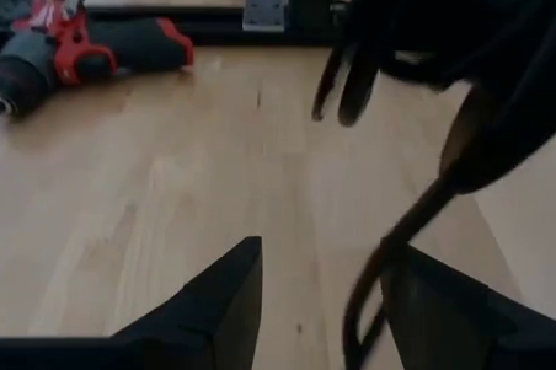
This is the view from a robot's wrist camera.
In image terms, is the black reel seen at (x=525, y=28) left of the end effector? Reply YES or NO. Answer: NO
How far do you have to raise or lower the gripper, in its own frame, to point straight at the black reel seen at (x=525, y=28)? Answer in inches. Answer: up: 2.3 inches
